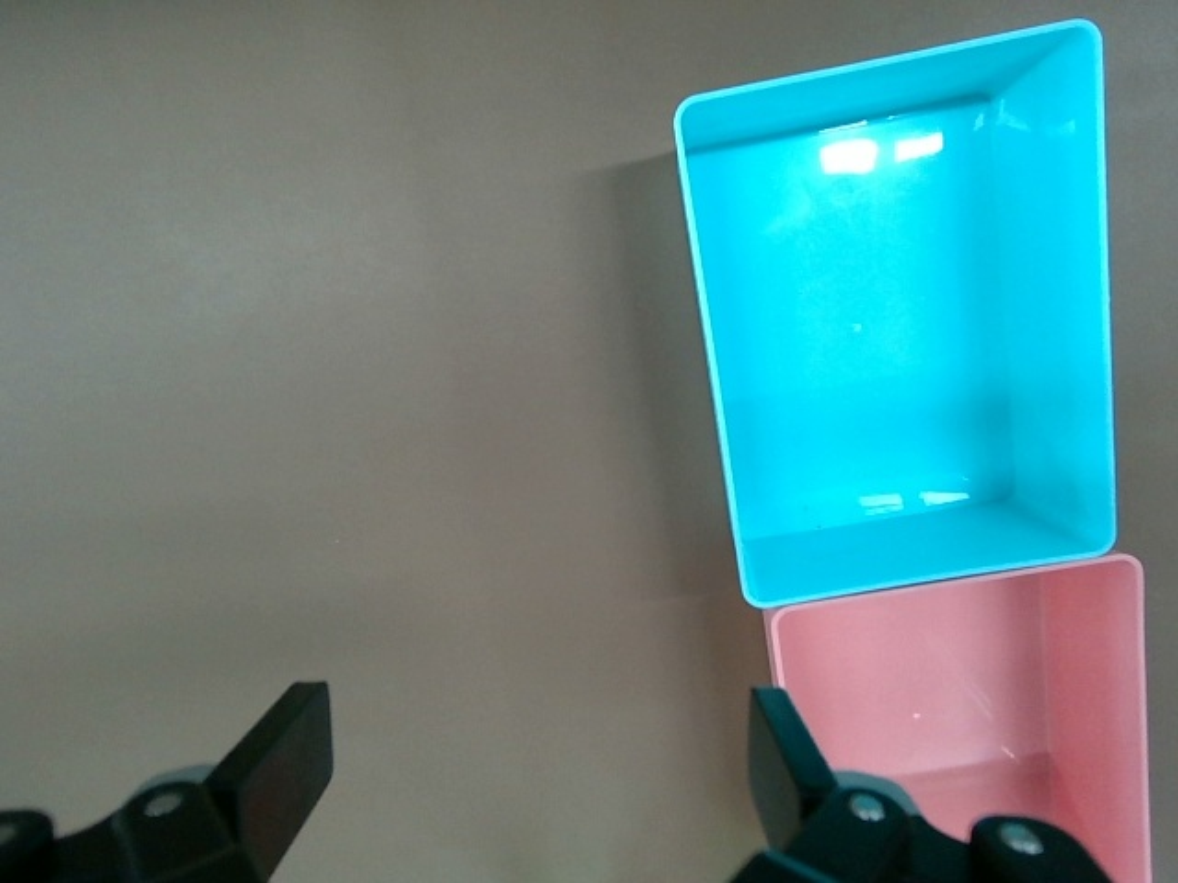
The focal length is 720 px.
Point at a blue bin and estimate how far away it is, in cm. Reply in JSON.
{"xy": [897, 229], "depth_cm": 51.2}
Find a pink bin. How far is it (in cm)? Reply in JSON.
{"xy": [983, 690], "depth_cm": 57.8}
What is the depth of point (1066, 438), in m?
0.476
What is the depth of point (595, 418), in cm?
54.3
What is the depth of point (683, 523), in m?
0.557
